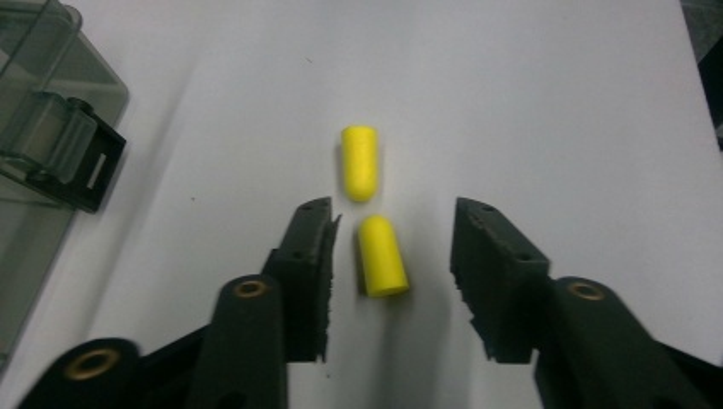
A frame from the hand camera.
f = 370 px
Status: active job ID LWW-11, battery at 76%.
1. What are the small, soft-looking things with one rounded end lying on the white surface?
Yellow foam earplugs
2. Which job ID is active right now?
The active job ID is LWW-11.
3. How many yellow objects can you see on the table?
There are two yellow objects on the table.
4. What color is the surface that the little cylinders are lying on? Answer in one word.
White
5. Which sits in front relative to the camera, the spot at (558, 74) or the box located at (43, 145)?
the box located at (43, 145)
